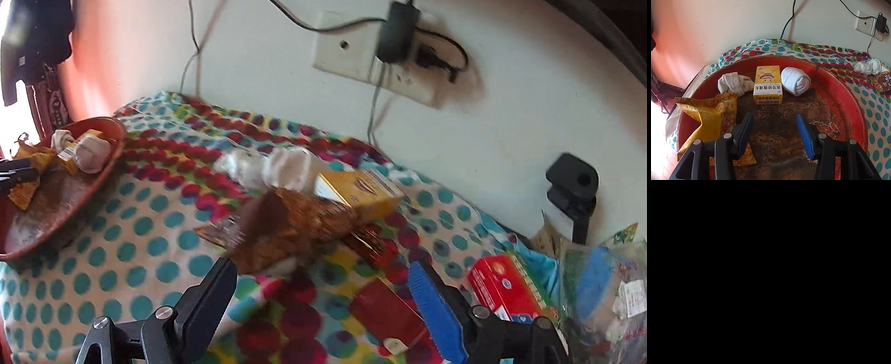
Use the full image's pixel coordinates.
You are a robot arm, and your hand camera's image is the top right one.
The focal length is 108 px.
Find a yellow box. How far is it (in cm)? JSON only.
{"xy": [768, 85], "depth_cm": 19.7}
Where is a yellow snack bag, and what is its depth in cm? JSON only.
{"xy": [710, 115], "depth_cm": 11.3}
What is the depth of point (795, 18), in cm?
33.8
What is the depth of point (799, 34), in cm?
37.7
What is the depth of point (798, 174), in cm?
11.3
